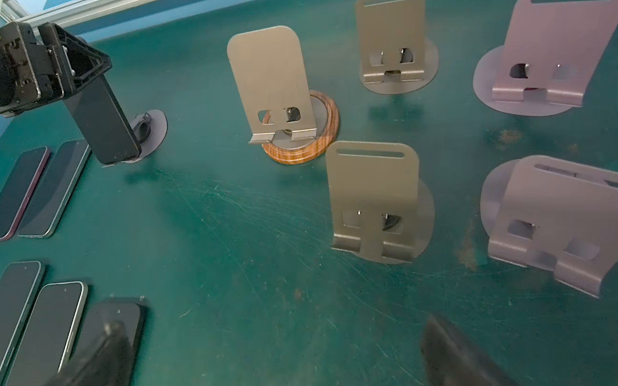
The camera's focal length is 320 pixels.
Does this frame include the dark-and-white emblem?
no
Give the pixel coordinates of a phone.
(105, 124)
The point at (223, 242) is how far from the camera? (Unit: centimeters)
32.3 centimetres
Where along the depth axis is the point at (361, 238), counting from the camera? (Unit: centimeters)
25.0 centimetres
